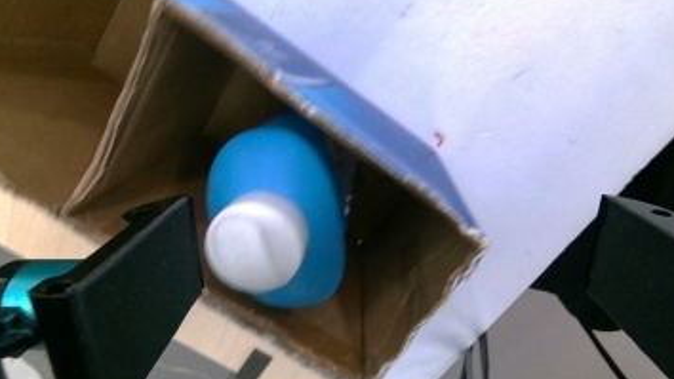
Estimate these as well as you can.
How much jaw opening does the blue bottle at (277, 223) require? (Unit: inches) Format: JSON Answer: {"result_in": 2.1}
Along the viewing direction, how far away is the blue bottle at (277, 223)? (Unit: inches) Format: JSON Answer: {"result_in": 5.2}
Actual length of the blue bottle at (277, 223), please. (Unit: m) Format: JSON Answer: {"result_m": 0.081}
